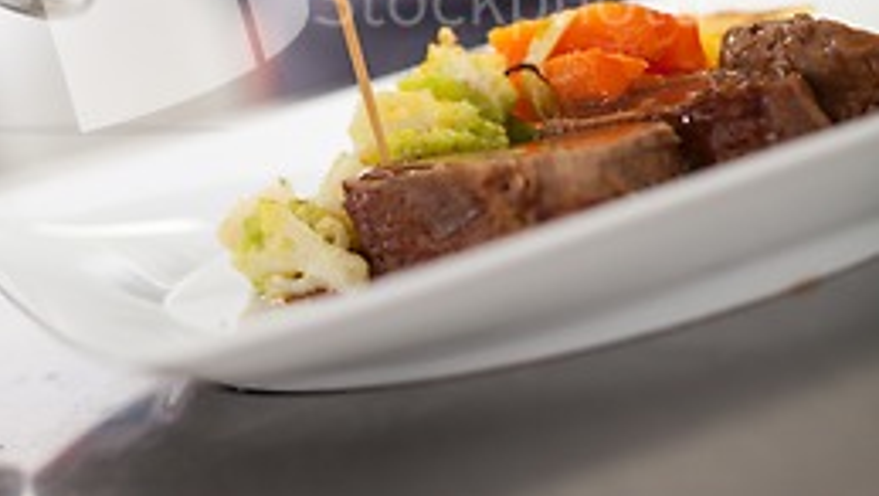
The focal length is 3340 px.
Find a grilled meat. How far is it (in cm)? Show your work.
Location: (500, 191)
Endpoints: (354, 225), (677, 144)
Apparent span = sqrt((677 - 354)^2 + (225 - 144)^2) = 333 px
Physical span ≈ 9.5 cm
Depth = focal length * physical span / apparent span = 3340 * 9.5 / 333 = 95.3 cm
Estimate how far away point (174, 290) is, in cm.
106.7
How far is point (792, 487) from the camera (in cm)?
87.0
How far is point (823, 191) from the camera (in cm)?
92.6
